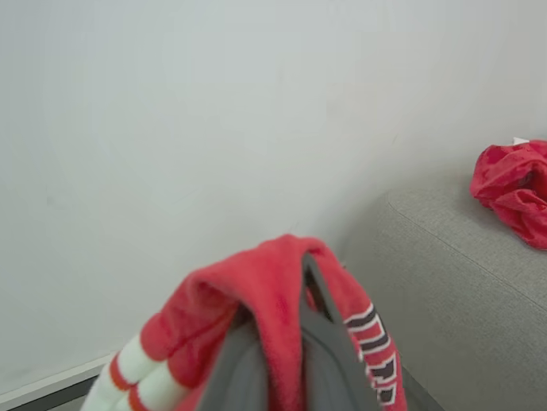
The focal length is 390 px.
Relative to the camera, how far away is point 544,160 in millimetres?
490

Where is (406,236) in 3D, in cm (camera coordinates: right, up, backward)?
(20.0, -4.7, -58.0)

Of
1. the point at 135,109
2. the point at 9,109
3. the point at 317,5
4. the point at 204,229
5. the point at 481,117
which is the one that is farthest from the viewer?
the point at 481,117

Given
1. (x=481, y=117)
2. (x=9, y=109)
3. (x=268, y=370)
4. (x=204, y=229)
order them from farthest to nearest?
(x=481, y=117), (x=204, y=229), (x=9, y=109), (x=268, y=370)

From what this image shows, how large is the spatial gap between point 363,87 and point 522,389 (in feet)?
1.661

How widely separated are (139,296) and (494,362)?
1.741 ft

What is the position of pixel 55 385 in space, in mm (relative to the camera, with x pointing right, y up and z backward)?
(-359, -296, -610)

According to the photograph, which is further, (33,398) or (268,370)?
(33,398)

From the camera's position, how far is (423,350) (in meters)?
0.561

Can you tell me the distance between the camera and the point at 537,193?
1.618ft

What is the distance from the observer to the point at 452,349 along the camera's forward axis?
0.512 m

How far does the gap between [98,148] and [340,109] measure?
1.284 ft

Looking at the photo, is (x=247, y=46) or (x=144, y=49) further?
(x=247, y=46)

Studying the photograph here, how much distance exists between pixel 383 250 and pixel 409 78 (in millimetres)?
333

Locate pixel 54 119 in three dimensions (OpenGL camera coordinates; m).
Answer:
(-0.256, 0.100, -0.456)

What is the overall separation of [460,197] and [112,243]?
20.92 inches

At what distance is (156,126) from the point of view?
20.62 inches

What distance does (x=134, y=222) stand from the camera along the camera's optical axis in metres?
0.571

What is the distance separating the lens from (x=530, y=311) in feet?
1.442

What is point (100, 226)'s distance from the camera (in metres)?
0.546

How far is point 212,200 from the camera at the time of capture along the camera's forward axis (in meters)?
0.623

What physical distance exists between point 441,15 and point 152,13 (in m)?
0.504

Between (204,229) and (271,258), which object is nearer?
(271,258)
